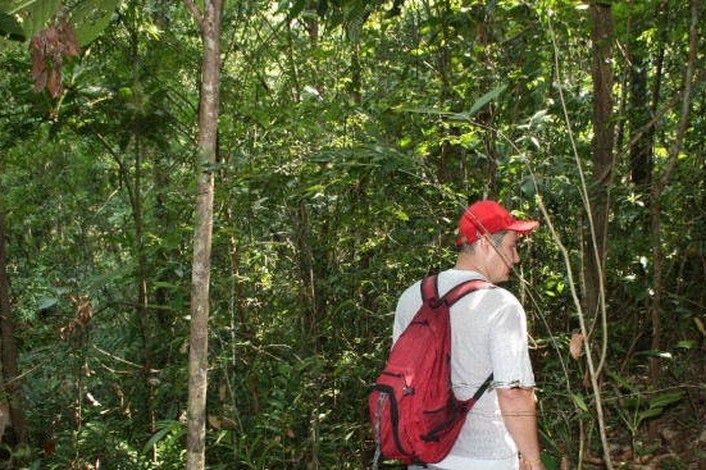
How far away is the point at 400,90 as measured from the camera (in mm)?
4901

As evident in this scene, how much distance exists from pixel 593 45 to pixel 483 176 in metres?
1.31

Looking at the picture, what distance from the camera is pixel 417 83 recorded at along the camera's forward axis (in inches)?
192

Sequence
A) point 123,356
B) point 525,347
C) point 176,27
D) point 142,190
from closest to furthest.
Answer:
point 525,347, point 123,356, point 176,27, point 142,190

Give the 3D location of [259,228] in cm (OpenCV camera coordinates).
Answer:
(-63, -4, 493)

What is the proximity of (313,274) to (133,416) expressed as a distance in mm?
2264

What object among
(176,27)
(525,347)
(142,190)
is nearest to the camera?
(525,347)

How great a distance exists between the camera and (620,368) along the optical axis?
17.6 ft

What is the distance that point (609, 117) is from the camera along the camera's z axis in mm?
4828

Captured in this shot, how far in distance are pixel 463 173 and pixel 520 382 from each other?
8.22ft

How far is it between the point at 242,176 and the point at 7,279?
1.57 m

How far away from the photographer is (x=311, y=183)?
3935 mm

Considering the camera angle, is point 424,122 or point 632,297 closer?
point 424,122

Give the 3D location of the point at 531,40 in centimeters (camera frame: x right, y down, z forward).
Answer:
(121, -132, 479)

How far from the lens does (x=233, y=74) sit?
25.7 feet

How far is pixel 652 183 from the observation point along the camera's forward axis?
498cm

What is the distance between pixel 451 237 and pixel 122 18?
122 inches

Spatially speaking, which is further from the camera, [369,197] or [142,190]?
[142,190]

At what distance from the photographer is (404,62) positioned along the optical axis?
5.89 m

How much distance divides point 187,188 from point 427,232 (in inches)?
72.0

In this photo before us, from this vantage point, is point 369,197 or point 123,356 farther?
point 123,356

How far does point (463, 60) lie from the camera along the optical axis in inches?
212

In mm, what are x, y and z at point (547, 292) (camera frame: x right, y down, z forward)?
(1268, 374, 4527)
